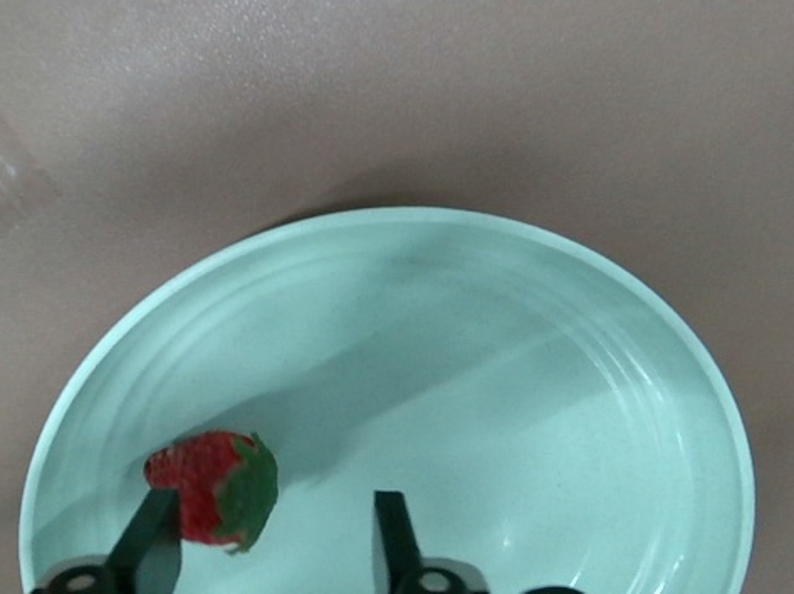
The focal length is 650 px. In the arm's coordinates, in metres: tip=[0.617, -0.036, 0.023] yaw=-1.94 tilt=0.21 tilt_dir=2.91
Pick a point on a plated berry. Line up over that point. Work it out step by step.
Plated berry: at (214, 489)
Where the gripper would land: (276, 483)
Error right in the image ~ -0.016 m
Error up in the image ~ 0.007 m
Image right, in the arm's axes = (cos(yaw), sin(yaw)) = (cos(-1.94), sin(-1.94)) = (-0.361, -0.933)
Image up, in the arm's axes = (-sin(yaw), cos(yaw)) = (0.933, -0.361)
Move = error right * image right + error up * image up = -0.016 * (-0.361, -0.933) + 0.007 * (0.933, -0.361) = (0.012, 0.012) m
Goal = tip + move = (0.617, -0.036) + (0.012, 0.012) = (0.629, -0.024) m
Length of the move = sqrt(0.012**2 + 0.012**2) = 0.017 m
Lined up before the move (within 0.02 m)? 0.017 < 0.02, so yes
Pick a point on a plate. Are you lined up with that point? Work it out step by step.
Plate: at (645, 373)
Where the gripper would land: (276, 483)
Error right in the image ~ 0.101 m
Error up in the image ~ 0.029 m
Image right, in the arm's axes = (cos(yaw), sin(yaw)) = (cos(-1.94), sin(-1.94)) = (-0.361, -0.933)
Image up, in the arm's axes = (-sin(yaw), cos(yaw)) = (0.933, -0.361)
Move = error right * image right + error up * image up = 0.101 * (-0.361, -0.933) + 0.029 * (0.933, -0.361) = (-0.009, -0.105) m
Goal = tip + move = (0.617, -0.036) + (-0.009, -0.105) = (0.608, -0.141) m
Length of the move = sqrt((-0.009)**2 + (-0.105)**2) = 0.105 m
Lined up (within 0.02 m)? 0.105 >= 0.02, so no
